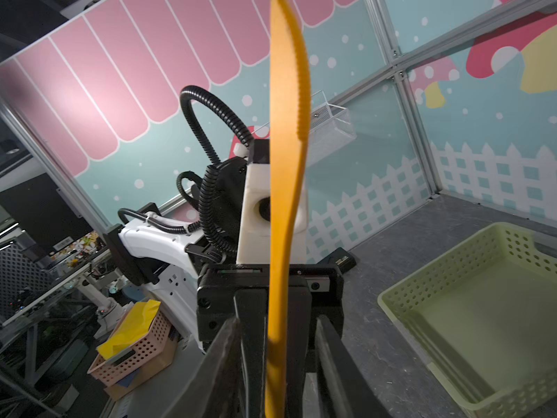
How far into the scene is point 359,239, counting from the camera? Round it.
=> 0.87 metres
What's the camera depth reading for point 352,57? Round it.
=> 0.71 metres
Could you estimate how far point 321,25 is from the camera? Round it.
=> 0.67 metres
Let me know the depth of point 343,172. Round it.
=> 0.80 metres
